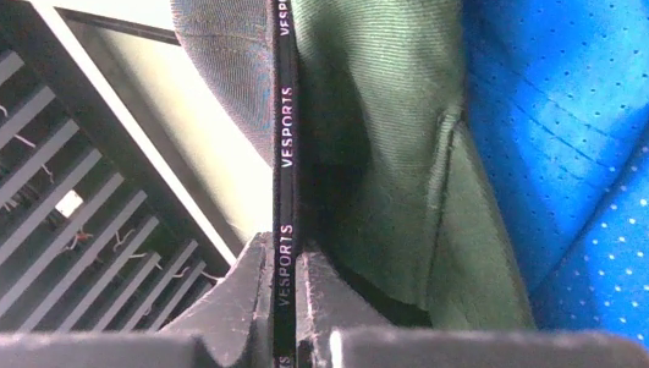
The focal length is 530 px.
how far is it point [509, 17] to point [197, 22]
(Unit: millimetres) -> 102
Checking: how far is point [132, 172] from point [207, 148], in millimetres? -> 406
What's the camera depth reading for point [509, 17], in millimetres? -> 100
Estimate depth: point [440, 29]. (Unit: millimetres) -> 102
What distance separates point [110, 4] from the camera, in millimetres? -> 1281
